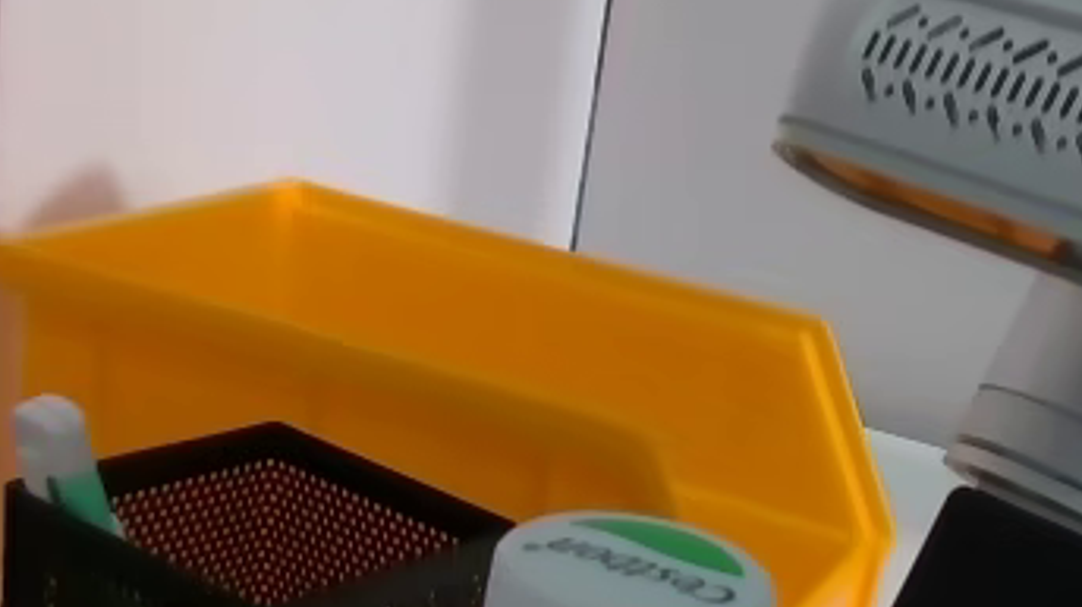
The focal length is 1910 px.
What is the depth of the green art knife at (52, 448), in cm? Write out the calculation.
Physical span ≈ 2.4 cm
Edges: (35, 396), (75, 516)
Span in pixels = sqrt((75 - 35)^2 + (516 - 396)^2) = 126 px
Depth = focal length * physical span / span in pixels = 1910 * 2.4 / 126 = 36.4 cm
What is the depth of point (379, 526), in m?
0.413
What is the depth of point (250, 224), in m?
0.572
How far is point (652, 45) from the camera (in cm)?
90.7
